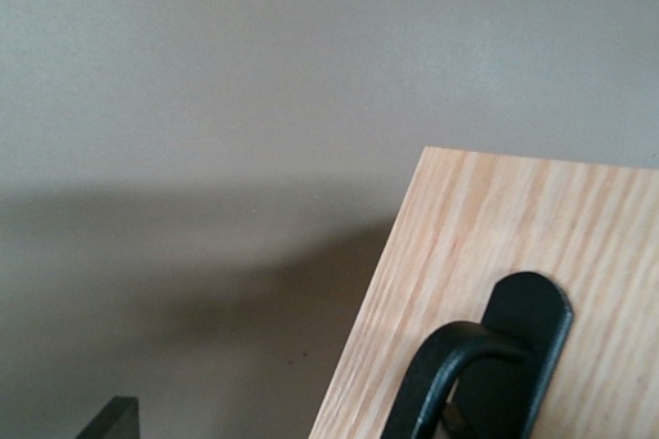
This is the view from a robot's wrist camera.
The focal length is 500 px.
What is the Euclidean distance from the gripper fingertips to the handle bar seen at column 424, row 413, in centimeters? 4.8
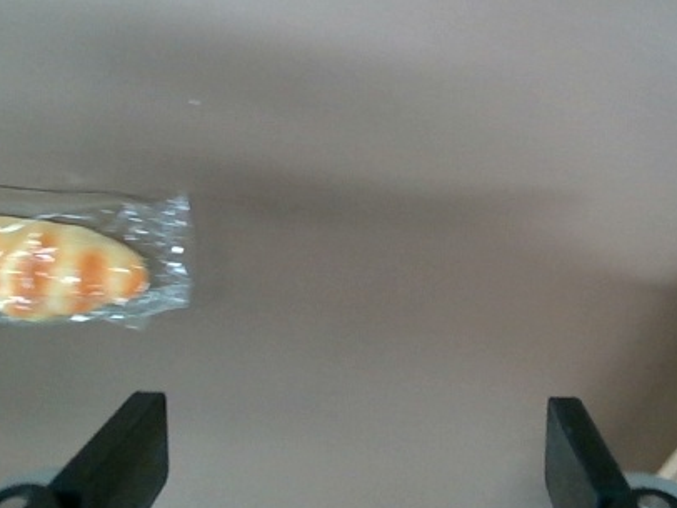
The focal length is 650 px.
What is the Euclidean distance from the gripper fingertips to the roll, in centimeters? 32.6
